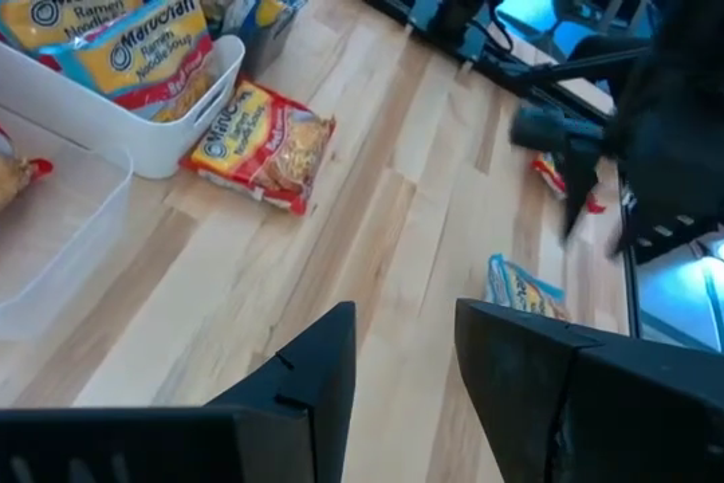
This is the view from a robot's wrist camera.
The gripper backs away from the blue-banded packet at <516, 290> by moving to the left.
In this photo, the way the white bin at <10, 78> must go, left or right, to reach the blue-banded packet at <516, 290> is right.
The blue-banded packet at <516, 290> is the target; the vertical direction the white bin at <10, 78> needs to travel in the image is down.
